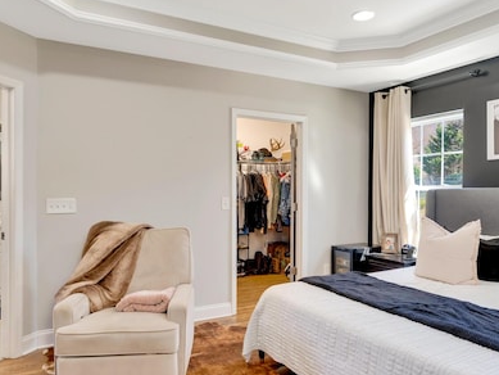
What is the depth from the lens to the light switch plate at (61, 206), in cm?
318.4
